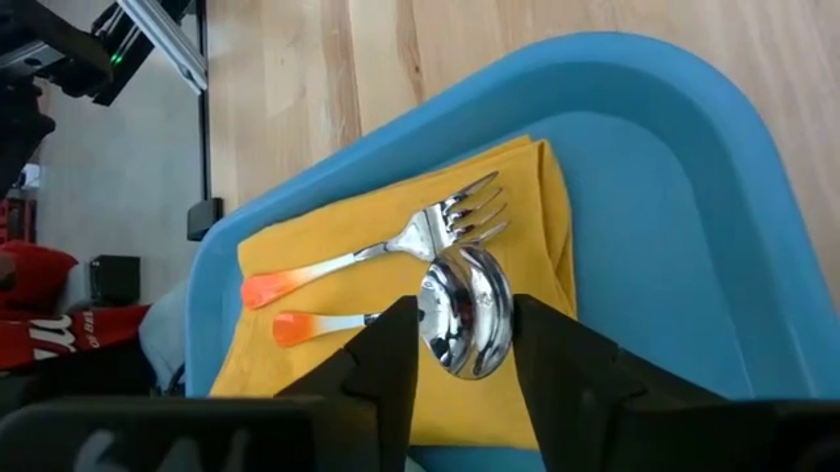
Going from the top of the image toward the bottom, which do you get to later: the fork at (439, 227) or the spoon at (465, 299)?
(a) the spoon (b) the fork
Answer:
a
In a camera coordinate system whose z axis points into the scene, would the spoon at (465, 299) sit at a lower z than the fork at (439, 227)?
(a) yes (b) no
Answer:
a
Suppose the photo is turned upside down. Does the spoon at (465, 299) end up nearer the top than the fork at (439, 227)?
(a) no (b) yes
Answer:
b
